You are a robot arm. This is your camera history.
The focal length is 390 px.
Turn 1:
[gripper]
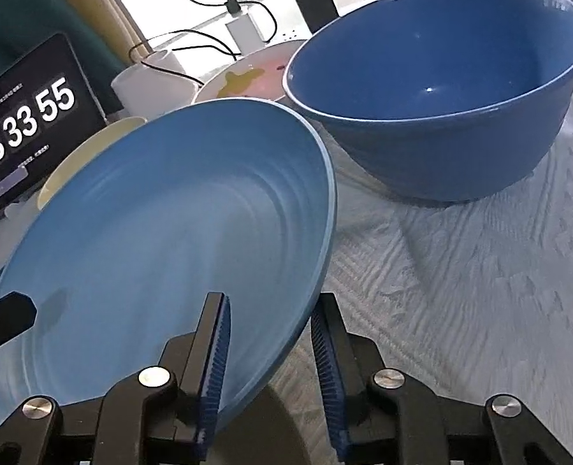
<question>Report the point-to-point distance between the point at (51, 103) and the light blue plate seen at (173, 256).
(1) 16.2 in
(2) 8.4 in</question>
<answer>(1) 16.2 in</answer>
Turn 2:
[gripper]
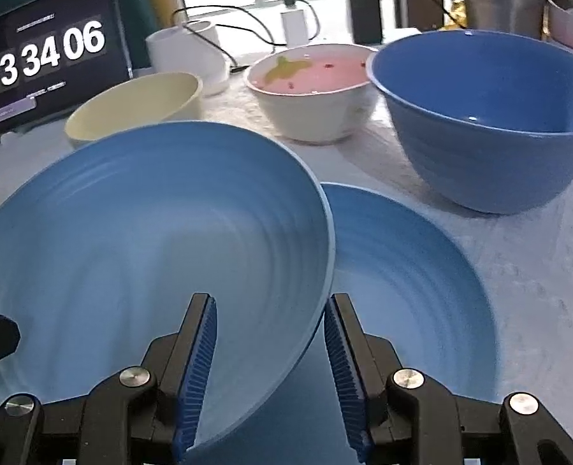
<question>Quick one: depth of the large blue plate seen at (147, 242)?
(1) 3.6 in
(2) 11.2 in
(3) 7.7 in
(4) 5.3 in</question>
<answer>(3) 7.7 in</answer>
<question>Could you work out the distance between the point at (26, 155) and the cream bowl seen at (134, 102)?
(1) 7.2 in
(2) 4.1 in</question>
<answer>(1) 7.2 in</answer>
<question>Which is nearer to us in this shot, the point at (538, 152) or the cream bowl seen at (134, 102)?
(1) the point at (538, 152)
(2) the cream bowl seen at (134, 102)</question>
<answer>(1) the point at (538, 152)</answer>
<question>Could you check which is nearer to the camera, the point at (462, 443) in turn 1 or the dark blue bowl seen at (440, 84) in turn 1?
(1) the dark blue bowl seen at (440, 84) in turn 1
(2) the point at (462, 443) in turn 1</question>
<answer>(2) the point at (462, 443) in turn 1</answer>
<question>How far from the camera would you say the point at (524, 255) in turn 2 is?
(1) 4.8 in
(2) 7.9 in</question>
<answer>(2) 7.9 in</answer>
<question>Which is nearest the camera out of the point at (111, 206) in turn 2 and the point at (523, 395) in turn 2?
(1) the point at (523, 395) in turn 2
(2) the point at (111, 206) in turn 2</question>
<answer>(1) the point at (523, 395) in turn 2</answer>
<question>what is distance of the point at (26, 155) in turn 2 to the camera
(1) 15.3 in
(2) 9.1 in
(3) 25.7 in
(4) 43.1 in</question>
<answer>(1) 15.3 in</answer>
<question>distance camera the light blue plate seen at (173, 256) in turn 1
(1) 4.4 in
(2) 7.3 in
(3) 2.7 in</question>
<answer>(2) 7.3 in</answer>
